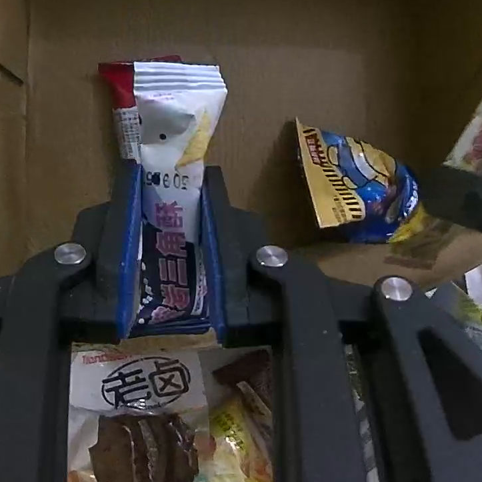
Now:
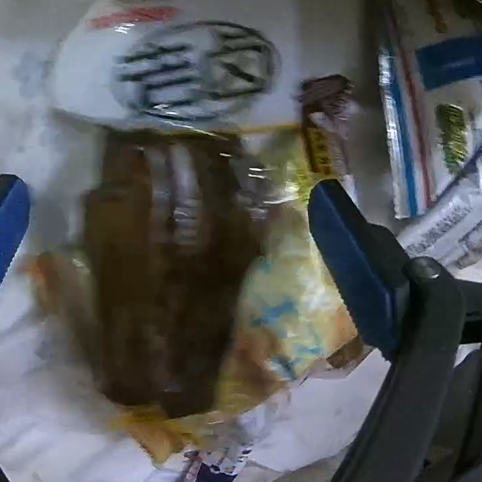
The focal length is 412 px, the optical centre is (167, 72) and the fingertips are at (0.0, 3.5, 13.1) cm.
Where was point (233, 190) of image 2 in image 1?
[175, 441]
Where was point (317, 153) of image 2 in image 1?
[251, 403]
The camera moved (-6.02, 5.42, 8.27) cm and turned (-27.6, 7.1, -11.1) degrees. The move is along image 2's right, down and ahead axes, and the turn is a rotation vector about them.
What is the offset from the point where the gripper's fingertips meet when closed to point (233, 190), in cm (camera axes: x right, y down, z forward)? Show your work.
Same point in image 1: (175, 441)
Lens distortion: too large to triangulate
Depth by eye ~ 11.0 cm
Right of the camera ~ 1.8 cm
Down from the camera ~ 3.3 cm
From the fingertips = (right, down, depth) - fingertips = (1.8, 3.3, 11.0) - (0.0, 3.5, 13.1) = (1.8, -0.2, -2.1) cm
Between the fingers? yes
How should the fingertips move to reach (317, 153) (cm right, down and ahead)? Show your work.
Same point in image 1: (251, 403)
Lens distortion: noticeable, but triangulation still works here
Without the rotation = (251, 403) rotated by (27.6, -7.1, 11.1) degrees = (152, 156)
Shift in x = 152 - 317 = -165 px
Pixels from centre = 152 - 167 = -15 px
Depth = (focal length * move right - pixels from centre * move ahead) / shift = (412 * (-6.02) - (-15) * 8.27) / (-165) = (-2480.24 - (-124.05)) / (-165) = -2356.19 / (-165) = 14.3 cm
Right of the camera ~ 5.6 cm
Down from the camera ~ 3.0 cm
From the fingertips = (right, down, depth) - fingertips = (5.6, 3.0, 14.3) - (0.0, 3.5, 13.1) = (5.6, -0.5, 1.2) cm
Between the fingers? no
